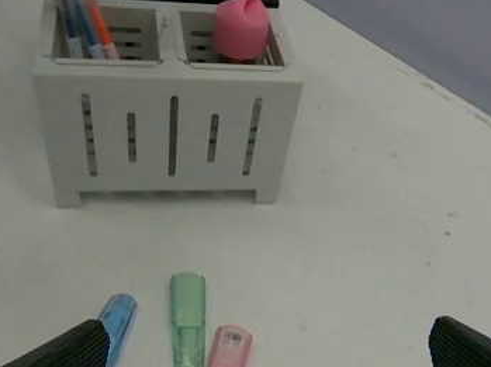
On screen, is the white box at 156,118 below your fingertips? No.
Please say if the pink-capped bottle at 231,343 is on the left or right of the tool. Left.
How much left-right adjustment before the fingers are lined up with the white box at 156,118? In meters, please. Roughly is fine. 0.08 meters left.
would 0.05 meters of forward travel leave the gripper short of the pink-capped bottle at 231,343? Yes.
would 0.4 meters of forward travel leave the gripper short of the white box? No.
